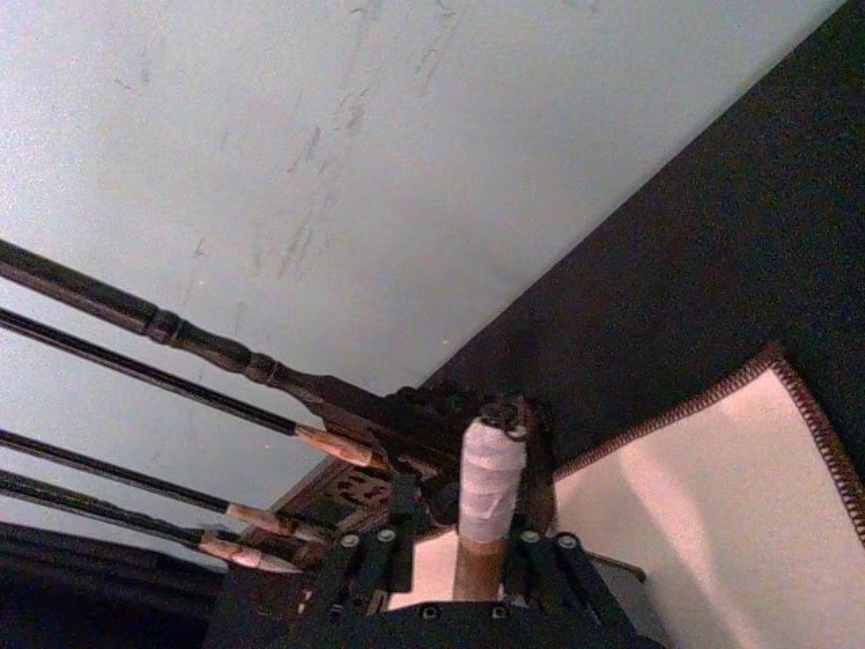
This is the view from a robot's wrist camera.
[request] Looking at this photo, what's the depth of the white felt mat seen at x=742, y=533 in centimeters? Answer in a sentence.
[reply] It's about 18.5 cm away.
